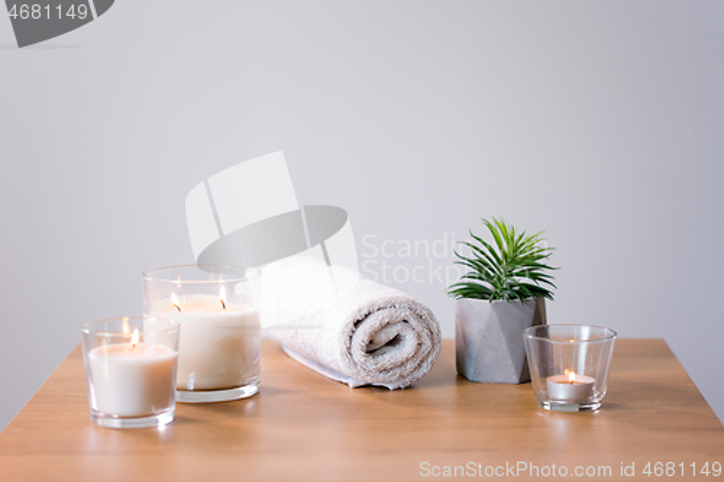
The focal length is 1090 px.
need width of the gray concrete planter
Around 0.084 metres across.
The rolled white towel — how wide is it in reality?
roughly 0.094 metres
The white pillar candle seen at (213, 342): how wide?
The white pillar candle seen at (213, 342): about 0.095 metres.
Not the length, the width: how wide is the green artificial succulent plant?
Looks like 0.102 metres.
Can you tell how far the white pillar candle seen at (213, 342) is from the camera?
Around 0.937 metres.
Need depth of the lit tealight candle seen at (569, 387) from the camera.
Depth: 0.917 metres.
